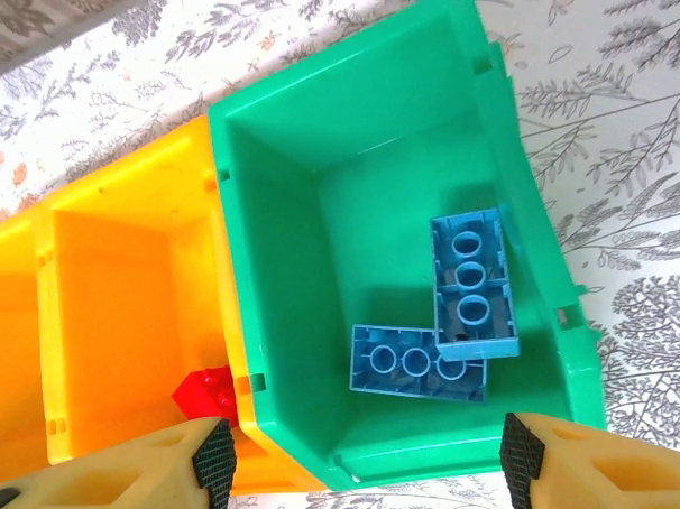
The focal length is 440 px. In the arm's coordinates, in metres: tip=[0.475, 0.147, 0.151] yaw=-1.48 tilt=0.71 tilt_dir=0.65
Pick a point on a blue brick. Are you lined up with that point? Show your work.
Blue brick: pixel (475, 324)
Going straight down, the gripper lands at: (469, 381)
Error right in the image ≈ 0.007 m
Error up in the image ≈ 0.024 m
Image right, in the arm's axes = (cos(yaw), sin(yaw)) = (cos(-1.48), sin(-1.48)) = (0.091, -0.996)
Image up, in the arm's axes = (-sin(yaw), cos(yaw)) = (0.996, 0.091)
Move = error right × image right + error up × image up = 0.007 × (0.091, -0.996) + 0.024 × (0.996, 0.091) = (0.025, -0.005) m
Goal = tip + move = (0.475, 0.147) + (0.025, -0.005) = (0.500, 0.142) m
Distance to move = √(0.025² + (-0.005)²) = 0.025 m
Lined up (within 0.02 m)? 0.025 ≥ 0.02, so no
